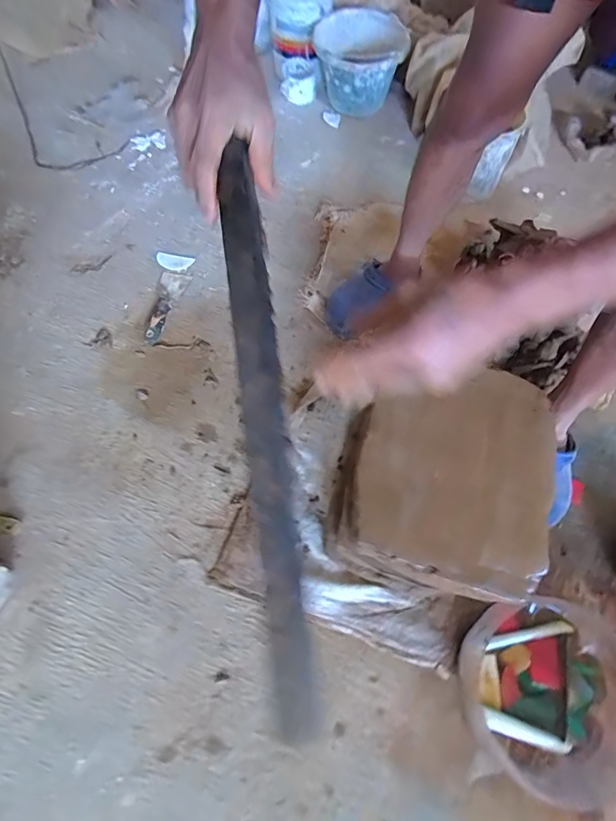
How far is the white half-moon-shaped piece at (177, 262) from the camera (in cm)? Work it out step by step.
Edges: (155, 256), (194, 263)
Actual span ≈ 9.2 cm
Apparent span = sqrt((194 - 155)^2 + (263 - 256)^2) = 40 px
Focal length ≈ 430 px
Depth = focal length * actual span / apparent span = 430 * 9.2 / 40 = 98.9 cm
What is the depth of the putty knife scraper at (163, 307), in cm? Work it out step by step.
Edges: (184, 273), (147, 344)
Actual span ≈ 17.6 cm
Apparent span = sqrt((184 - 147)^2 + (344 - 273)^2) = 80 px
Depth = focal length * actual span / apparent span = 430 * 17.6 / 80 = 94.6 cm
